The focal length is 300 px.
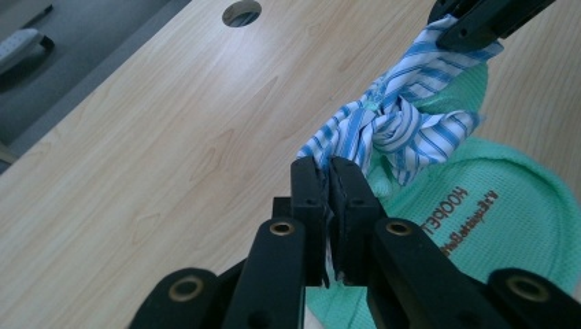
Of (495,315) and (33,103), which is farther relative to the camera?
(33,103)

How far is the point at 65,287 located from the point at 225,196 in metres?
0.15

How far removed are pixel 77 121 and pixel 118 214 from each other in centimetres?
13.8

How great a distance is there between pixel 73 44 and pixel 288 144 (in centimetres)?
152.2

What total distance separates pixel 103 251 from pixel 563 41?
43.5cm

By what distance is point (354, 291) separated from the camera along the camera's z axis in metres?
0.20

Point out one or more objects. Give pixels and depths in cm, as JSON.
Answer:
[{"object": "striped ribbon", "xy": [404, 119], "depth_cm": 11.1}]

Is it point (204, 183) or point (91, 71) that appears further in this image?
point (91, 71)

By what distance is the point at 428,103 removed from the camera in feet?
0.44

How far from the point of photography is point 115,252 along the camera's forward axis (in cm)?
24.6

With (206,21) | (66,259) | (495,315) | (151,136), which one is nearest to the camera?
(495,315)

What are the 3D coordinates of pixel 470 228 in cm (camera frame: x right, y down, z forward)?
(12.4, 4.4, 20.3)

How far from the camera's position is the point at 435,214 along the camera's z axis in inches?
8.32

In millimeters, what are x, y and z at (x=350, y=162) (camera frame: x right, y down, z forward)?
(19, -1, 97)

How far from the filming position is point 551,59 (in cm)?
25.2

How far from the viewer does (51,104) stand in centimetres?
116.8

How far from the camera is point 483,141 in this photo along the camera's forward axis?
0.23 m

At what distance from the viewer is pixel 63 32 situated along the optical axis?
54.08 inches
